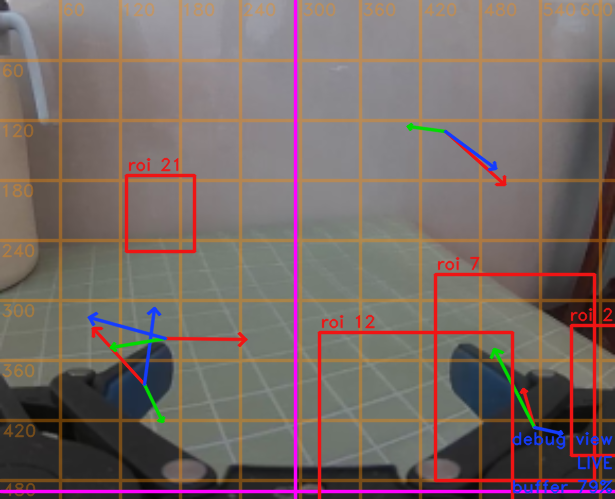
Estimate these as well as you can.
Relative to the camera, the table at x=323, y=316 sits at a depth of 33.5cm.
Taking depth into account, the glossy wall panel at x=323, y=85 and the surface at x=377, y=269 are 23.3cm apart.
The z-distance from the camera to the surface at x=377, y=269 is 41.9cm.
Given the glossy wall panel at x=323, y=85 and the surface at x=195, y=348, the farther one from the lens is the glossy wall panel at x=323, y=85.
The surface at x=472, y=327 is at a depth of 32.7cm.
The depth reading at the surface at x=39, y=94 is 28.3cm.
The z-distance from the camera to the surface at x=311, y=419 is 23.0cm.
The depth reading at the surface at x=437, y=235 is 64.3cm.
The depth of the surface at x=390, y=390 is 25.5cm.
